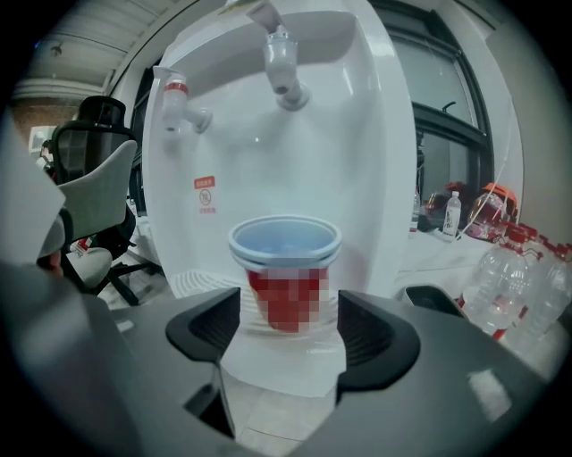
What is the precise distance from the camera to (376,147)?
0.274 ft

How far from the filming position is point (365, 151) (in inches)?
3.64

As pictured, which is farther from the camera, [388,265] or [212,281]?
[212,281]

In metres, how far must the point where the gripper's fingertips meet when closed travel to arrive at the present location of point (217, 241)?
0.102

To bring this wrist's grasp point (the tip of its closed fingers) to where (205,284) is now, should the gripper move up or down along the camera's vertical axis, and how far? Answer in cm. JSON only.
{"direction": "down", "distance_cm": 2.9}

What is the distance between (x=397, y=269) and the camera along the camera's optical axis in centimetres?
9.7

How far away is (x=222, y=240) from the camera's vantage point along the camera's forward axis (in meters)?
0.155

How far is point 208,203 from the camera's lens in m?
0.146

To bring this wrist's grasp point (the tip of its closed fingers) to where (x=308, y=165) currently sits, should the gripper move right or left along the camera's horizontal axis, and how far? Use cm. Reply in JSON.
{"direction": "right", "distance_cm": 2.5}

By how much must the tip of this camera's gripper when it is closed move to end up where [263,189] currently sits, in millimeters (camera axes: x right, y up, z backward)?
(-18, 89, -23)

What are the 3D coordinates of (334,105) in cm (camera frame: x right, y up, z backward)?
(4.1, 10.7, -9.4)

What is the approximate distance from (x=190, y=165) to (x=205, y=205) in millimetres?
55

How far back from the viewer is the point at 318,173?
0.376 feet

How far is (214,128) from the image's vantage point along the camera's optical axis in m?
0.121

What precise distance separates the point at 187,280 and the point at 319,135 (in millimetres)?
251

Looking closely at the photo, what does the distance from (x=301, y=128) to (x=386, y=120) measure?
71mm

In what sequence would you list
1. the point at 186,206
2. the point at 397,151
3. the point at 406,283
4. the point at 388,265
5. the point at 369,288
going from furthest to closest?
the point at 406,283 > the point at 186,206 > the point at 369,288 > the point at 388,265 > the point at 397,151

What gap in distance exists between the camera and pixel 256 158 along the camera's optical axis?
123 millimetres

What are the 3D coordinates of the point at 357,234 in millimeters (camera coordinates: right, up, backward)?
(61, -8, -114)

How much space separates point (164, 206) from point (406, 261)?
69.5 cm

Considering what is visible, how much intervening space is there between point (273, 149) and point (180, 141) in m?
0.131

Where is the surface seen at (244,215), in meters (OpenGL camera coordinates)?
(-0.047, 0.011, -0.140)

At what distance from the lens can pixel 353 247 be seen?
0.119 metres

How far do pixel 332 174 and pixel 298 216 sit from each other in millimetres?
49

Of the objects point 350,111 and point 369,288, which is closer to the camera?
point 350,111

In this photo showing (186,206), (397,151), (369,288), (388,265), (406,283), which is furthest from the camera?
(406,283)

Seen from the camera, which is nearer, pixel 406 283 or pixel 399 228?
pixel 399 228
